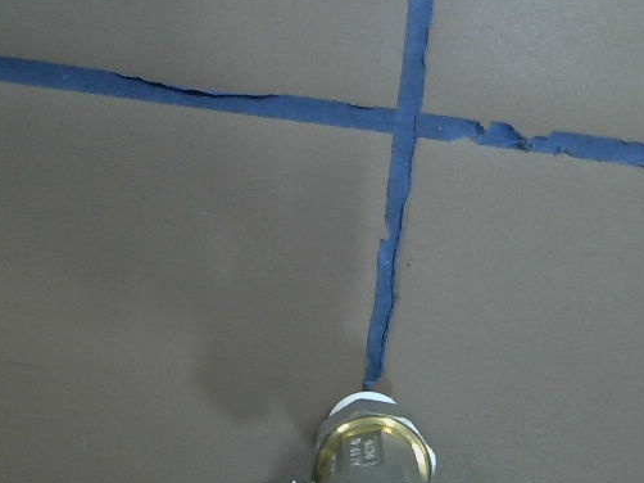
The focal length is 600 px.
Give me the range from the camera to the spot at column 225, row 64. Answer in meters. 0.236 meters
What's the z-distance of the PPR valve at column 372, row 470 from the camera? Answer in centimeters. 17.6 centimeters
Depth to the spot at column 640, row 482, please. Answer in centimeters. 23.9 centimeters
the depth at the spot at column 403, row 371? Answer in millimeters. 238 millimeters
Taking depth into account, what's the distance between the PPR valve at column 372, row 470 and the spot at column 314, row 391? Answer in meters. 0.064 meters
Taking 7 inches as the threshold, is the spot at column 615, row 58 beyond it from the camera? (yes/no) Yes
